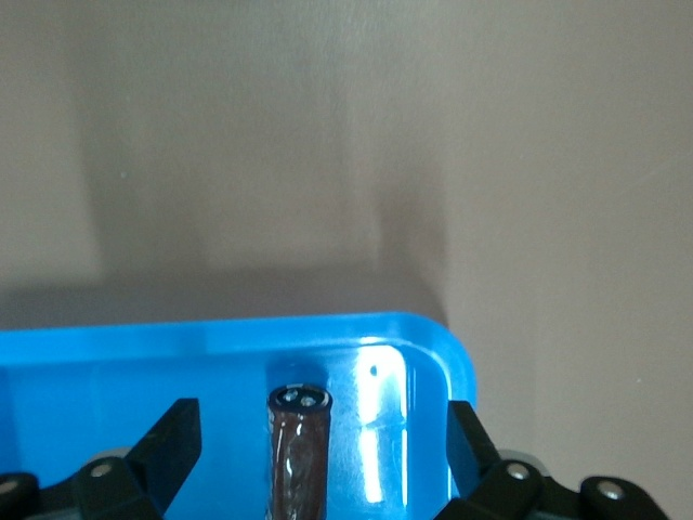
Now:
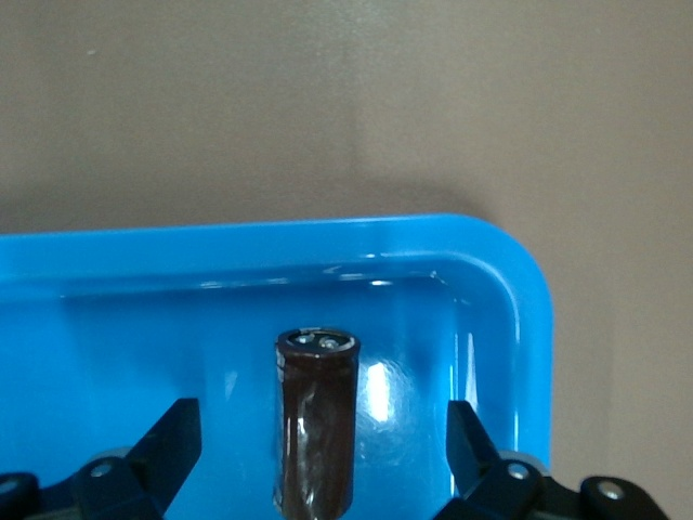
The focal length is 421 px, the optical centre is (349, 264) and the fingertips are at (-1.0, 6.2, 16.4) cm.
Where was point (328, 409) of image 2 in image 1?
[307, 453]
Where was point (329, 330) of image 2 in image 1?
[309, 386]
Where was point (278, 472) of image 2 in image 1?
[269, 497]
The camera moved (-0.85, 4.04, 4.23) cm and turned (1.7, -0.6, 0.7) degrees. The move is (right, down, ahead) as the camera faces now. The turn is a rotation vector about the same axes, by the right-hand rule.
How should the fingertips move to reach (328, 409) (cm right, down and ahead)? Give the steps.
Match in image 1: (307, 453)
Lens distortion: small
With the camera's turn undone = (307, 453) rotated by (-1.7, 0.6, -0.7) degrees = (313, 469)
Disparity in y = 469 - 409 = 60 px
Pixels from centre = 469 - 264 = 205 px
Depth = (focal length * move down - pixels from centre * move ahead) / disparity = (421 * 4.04 - 205 * 4.23) / 60 = (1700.84 - 867.15) / 60 = 833.69 / 60 = 13.9 cm
Right of the camera = (x - centre x) * depth / focal length = (328 - 349) * 13.9 / 421 = -0.7 cm
Down from the camera = (y - centre y) * depth / focal length = (409 - 264) * 13.9 / 421 = 4.8 cm
Offset = (right, down, depth) - fingertips = (-0.7, 4.8, 13.9) - (-1.0, 6.2, 16.4) = (0.3, -1.4, -2.5) cm
Between the fingers? maybe
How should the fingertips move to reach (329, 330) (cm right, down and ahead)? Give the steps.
Match in image 1: (309, 386)
Lens distortion: small
With the camera's turn undone = (309, 386) rotated by (-1.7, 0.6, -0.7) degrees = (315, 400)
Disparity in y = 400 - 330 = 70 px
Pixels from centre = 400 - 264 = 136 px
Depth = (focal length * move down - pixels from centre * move ahead) / disparity = (421 * 4.04 - 136 * 4.23) / 70 = (1700.84 - 575.28) / 70 = 1125.56 / 70 = 16.1 cm
Right of the camera = (x - centre x) * depth / focal length = (329 - 349) * 16.1 / 421 = -0.8 cm
Down from the camera = (y - centre y) * depth / focal length = (330 - 264) * 16.1 / 421 = 2.5 cm
Offset = (right, down, depth) - fingertips = (-0.8, 2.5, 16.1) - (-1.0, 6.2, 16.4) = (0.2, -3.7, -0.3) cm
Between the fingers? no
